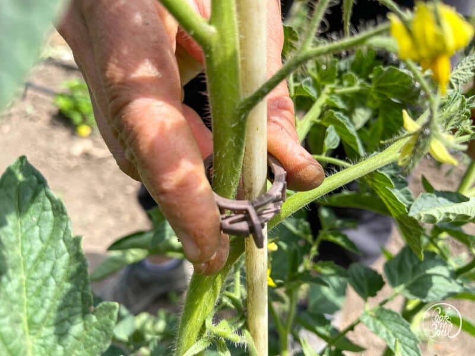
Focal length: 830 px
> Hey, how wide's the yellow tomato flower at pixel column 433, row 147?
23 mm.
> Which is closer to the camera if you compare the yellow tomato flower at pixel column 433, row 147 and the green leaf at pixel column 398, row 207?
The yellow tomato flower.
